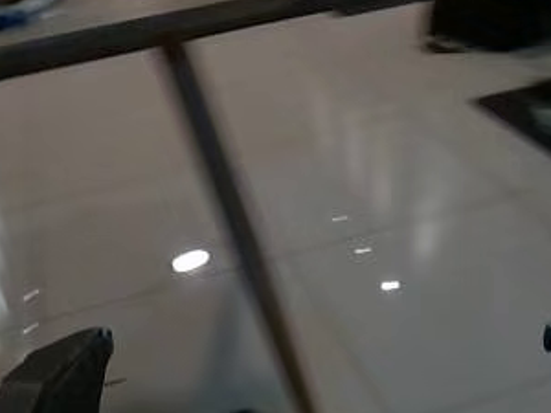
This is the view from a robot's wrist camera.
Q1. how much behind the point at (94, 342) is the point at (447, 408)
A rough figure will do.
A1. About 41 in.

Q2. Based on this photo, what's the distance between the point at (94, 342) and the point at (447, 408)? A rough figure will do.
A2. About 44 in.

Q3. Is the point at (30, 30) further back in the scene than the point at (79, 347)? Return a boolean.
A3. True

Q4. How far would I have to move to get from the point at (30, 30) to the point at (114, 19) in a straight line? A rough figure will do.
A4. About 4 in.

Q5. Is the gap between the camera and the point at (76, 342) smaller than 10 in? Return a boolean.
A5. True

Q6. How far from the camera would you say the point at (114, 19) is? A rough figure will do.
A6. About 31 in.

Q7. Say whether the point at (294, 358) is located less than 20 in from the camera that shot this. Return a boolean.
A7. False

